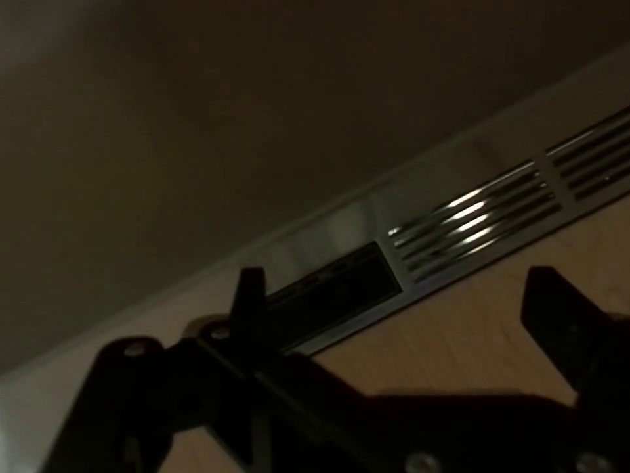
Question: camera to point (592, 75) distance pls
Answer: about 0.259 m

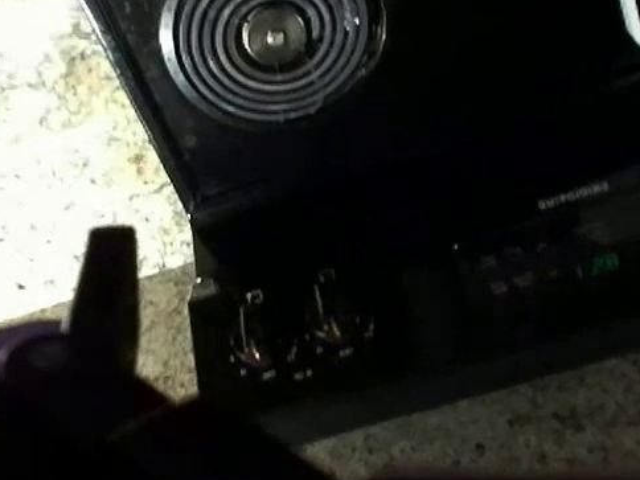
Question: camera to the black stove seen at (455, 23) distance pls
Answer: about 0.946 m

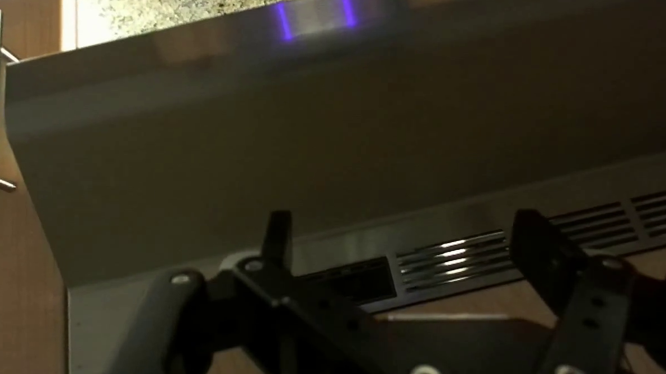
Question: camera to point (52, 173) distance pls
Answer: about 0.245 m

